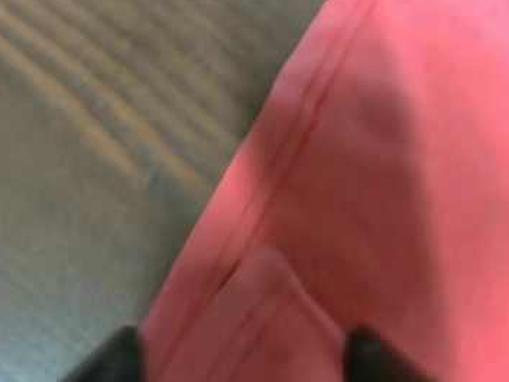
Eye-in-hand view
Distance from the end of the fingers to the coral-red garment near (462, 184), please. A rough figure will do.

About 13cm.

